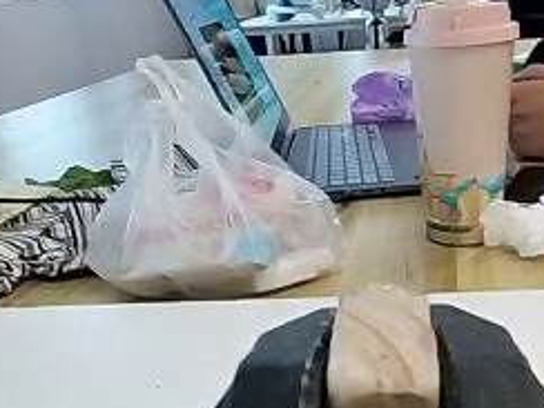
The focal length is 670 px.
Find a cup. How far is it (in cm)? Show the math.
Pixel: (460, 41)
Edge pixels: (463, 3), (463, 246)
Size in pixels = 246 − 3 = 243 px
Physical size ≈ 18.7 cm
Depth = focal length × physical size / size in pixels = 670 × 18.7 / 243 = 51.6 cm
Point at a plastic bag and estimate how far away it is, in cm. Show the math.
Pixel: (212, 215)
Edge pixels: (128, 171), (340, 233)
Size in pixels = √((340 − 128)² + (233 − 171)²) = 221 px
Physical size ≈ 17.0 cm
Depth = focal length × physical size / size in pixels = 670 × 17.0 / 221 = 51.5 cm
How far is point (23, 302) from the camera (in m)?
0.524
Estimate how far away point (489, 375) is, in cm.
7.3
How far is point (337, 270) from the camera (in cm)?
55.3
